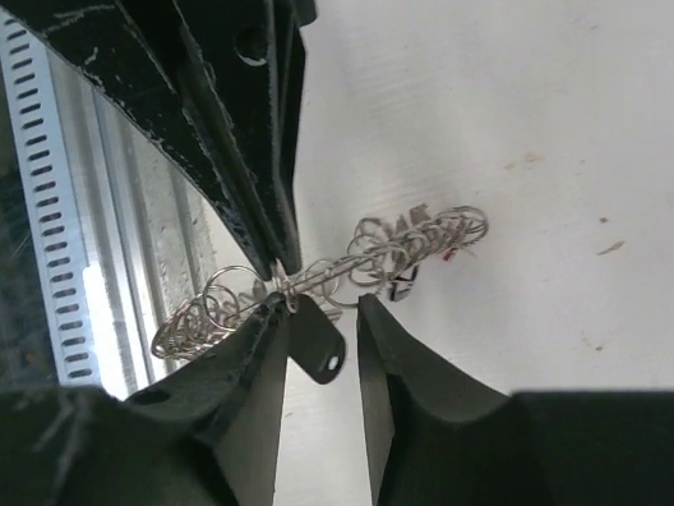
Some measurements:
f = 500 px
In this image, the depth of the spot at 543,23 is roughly 0.29m.
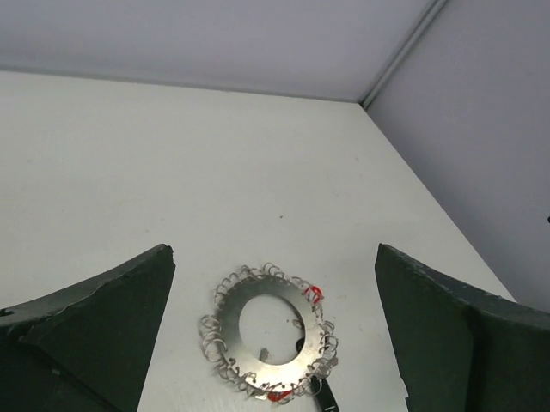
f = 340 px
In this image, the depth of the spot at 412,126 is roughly 0.85m.
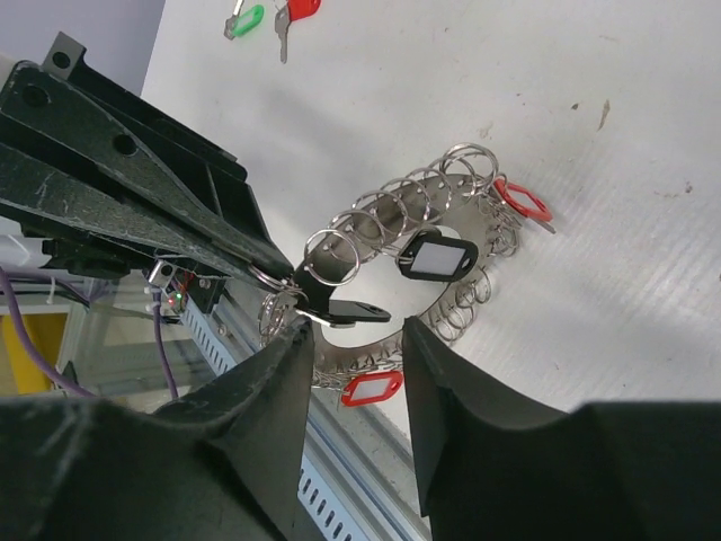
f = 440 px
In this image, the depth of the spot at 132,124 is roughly 0.19m.
